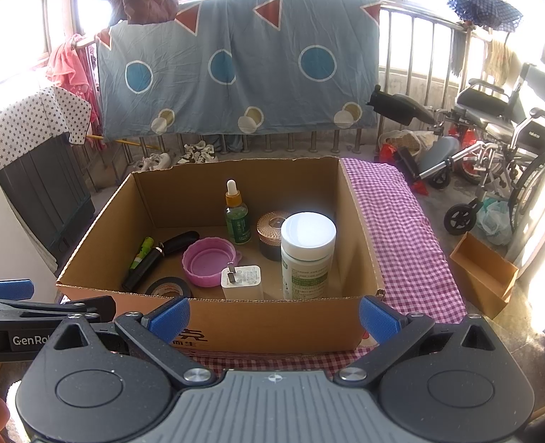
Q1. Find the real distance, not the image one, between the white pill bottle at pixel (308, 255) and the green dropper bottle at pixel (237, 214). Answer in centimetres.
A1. 14.7 centimetres

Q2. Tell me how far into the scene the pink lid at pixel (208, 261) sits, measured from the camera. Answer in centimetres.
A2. 34.2 centimetres

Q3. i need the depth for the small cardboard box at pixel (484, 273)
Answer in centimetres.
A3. 80.6 centimetres

